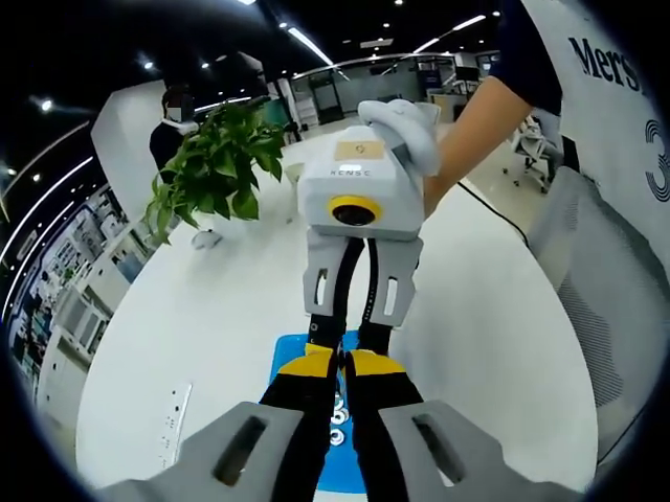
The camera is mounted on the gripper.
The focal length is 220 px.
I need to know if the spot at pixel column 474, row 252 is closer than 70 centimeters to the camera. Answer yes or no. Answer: Yes
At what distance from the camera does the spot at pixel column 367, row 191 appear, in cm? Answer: 10.0
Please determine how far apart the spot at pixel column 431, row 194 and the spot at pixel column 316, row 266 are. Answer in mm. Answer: 120
